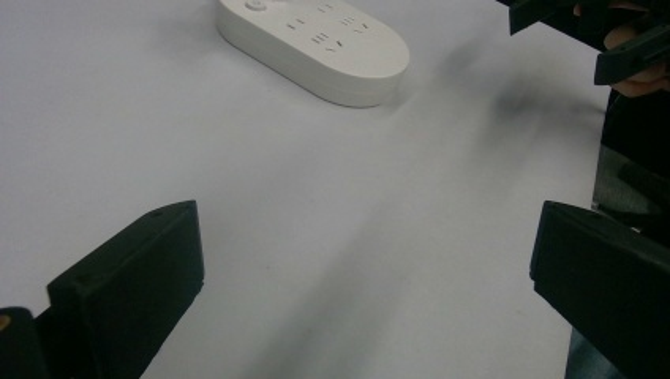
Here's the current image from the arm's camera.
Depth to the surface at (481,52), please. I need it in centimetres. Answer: about 38.2 cm
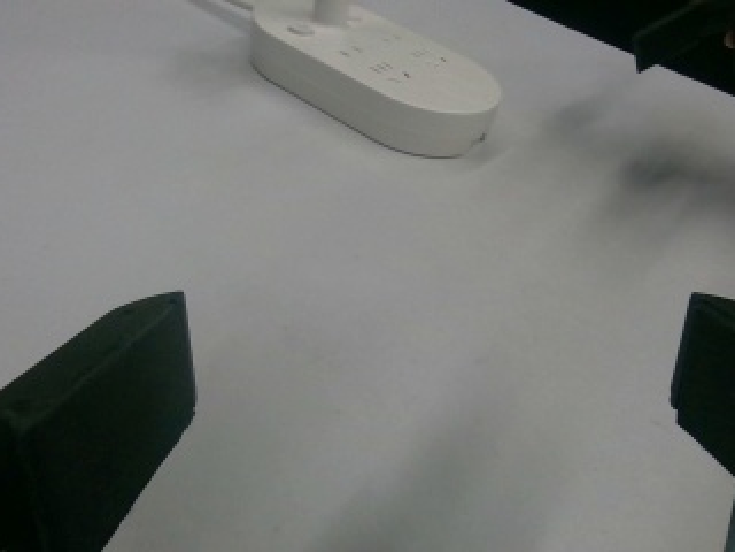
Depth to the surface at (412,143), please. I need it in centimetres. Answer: about 28.9 cm
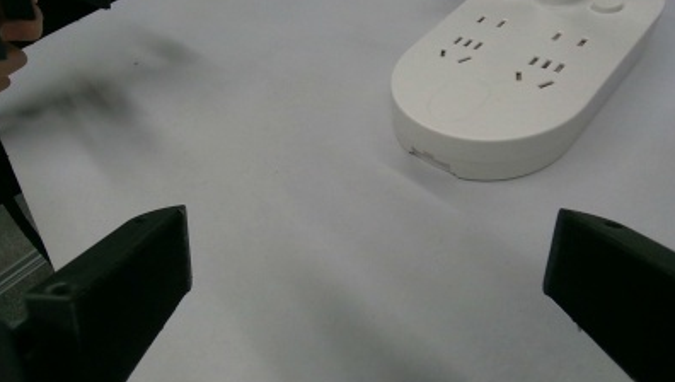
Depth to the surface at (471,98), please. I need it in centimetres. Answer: about 18.5 cm
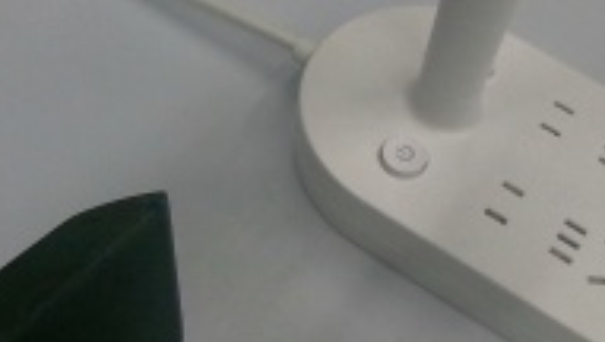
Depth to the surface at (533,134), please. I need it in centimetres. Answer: about 23.5 cm
